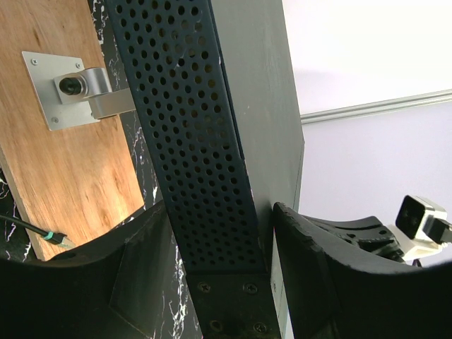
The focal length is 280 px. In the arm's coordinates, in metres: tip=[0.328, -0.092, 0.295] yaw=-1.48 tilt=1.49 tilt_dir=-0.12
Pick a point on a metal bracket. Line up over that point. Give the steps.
Metal bracket: pixel (75, 95)
Where the gripper would land: (223, 207)
Gap right in the picture ≈ 0.065 m (as if seen from straight overhead; perspective puts the point's pixel left of the landing spot)
Gap up in the picture ≈ 0.208 m
Picture right, in the arm's axes = (cos(yaw), sin(yaw)) = (cos(-1.48), sin(-1.48)) = (0.091, -0.996)
Picture up, in the arm's axes = (-sin(yaw), cos(yaw)) = (0.996, 0.091)
Move = gap right × picture right + gap up × picture up = 0.065 × (0.091, -0.996) + 0.208 × (0.996, 0.091) = (0.213, -0.046) m
Goal = tip + move = (0.328, -0.092) + (0.213, -0.046) = (0.541, -0.138) m
Length of the move = √(0.213² + (-0.046)²) = 0.218 m
Lined up before moving (within 0.02 m)? 0.218 ≥ 0.02, so no
